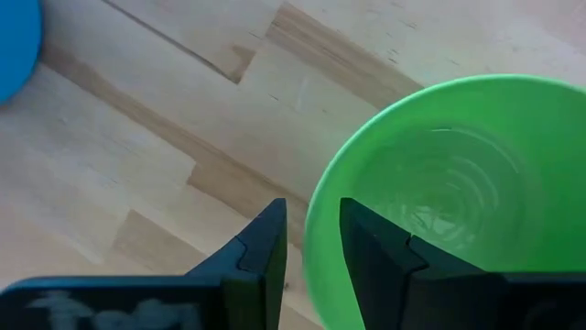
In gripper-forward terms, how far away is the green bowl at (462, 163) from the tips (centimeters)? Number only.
3.0
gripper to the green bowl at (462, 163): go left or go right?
right
